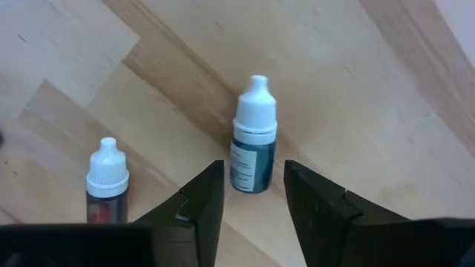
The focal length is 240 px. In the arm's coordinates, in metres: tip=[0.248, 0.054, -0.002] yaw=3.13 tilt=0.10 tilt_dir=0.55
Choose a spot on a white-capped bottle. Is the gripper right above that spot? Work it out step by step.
White-capped bottle: at (253, 137)
Going straight down, the gripper lands at: (259, 172)
Gap right in the image ≈ -0.003 m
Gap up in the image ≈ 0.022 m
Image right, in the arm's axes = (cos(yaw), sin(yaw)) = (cos(3.13), sin(3.13)) = (-1.000, 0.012)
Image up, in the arm's axes = (-sin(yaw), cos(yaw)) = (-0.012, -1.000)
Move = gap right × image right + gap up × image up = -0.003 × (-1.000, 0.012) + 0.022 × (-0.012, -1.000) = (0.003, -0.022) m
Goal = tip + move = (0.248, 0.054) + (0.003, -0.022) = (0.251, 0.032) m
Distance to move = √(0.003² + (-0.022)²) = 0.022 m
Lined up (within 0.02 m)? 0.022 ≥ 0.02, so no
